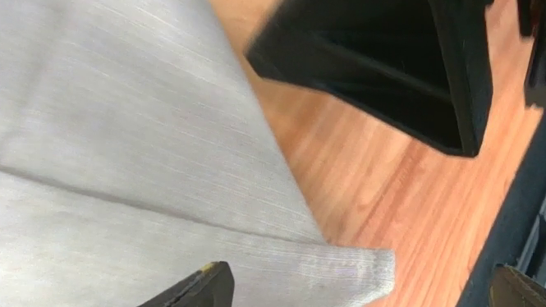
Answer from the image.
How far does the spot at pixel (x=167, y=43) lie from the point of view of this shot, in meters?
0.266 m.
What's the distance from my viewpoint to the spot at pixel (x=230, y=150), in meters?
0.262 m.
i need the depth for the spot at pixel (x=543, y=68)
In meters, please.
0.120 m.
